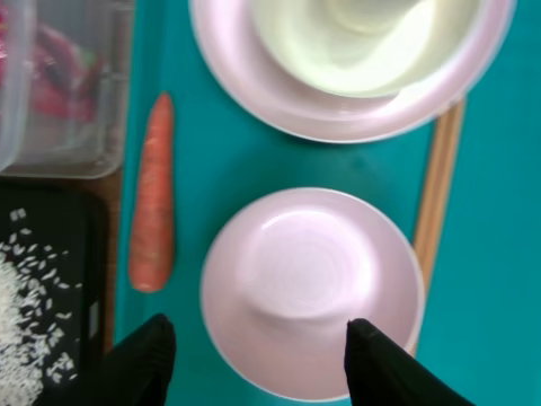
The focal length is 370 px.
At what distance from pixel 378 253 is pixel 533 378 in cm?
13.3

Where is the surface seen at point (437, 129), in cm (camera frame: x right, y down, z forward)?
(10.4, -4.6, 23.0)

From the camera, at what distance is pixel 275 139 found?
0.241m

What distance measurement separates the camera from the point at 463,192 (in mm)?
235

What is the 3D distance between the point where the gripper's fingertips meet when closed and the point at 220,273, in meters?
0.140

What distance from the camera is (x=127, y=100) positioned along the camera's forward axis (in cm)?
23.8

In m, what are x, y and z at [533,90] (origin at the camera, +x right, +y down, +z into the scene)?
(0.162, -0.069, 0.228)

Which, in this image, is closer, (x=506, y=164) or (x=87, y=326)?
(x=506, y=164)

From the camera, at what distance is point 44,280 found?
10.23 inches

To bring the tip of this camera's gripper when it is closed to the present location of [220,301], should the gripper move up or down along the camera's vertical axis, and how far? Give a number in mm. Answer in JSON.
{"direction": "down", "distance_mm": 28}

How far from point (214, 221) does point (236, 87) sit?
0.088 metres

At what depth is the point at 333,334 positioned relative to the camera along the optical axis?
236 millimetres

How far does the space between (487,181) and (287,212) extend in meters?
0.128

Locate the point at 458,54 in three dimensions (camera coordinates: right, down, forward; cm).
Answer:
(11.1, -8.8, 21.8)

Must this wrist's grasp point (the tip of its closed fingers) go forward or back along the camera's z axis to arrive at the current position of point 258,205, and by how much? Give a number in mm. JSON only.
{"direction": "forward", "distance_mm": 133}

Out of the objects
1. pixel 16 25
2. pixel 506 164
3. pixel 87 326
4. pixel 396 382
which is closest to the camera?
pixel 396 382

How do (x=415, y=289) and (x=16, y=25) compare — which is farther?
(x=415, y=289)

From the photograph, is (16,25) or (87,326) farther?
(87,326)

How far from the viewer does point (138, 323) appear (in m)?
0.252

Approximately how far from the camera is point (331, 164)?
0.786ft

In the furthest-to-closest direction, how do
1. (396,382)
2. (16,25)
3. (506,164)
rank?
(506,164), (16,25), (396,382)

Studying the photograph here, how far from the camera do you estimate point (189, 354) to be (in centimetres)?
25.4

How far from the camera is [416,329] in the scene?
0.696 feet

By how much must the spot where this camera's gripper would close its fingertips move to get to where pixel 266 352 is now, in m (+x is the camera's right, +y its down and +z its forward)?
(0.001, 0.060, 0.134)

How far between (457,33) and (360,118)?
6.8 cm

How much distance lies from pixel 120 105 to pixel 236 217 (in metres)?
0.110

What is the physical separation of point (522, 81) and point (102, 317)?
32.0cm
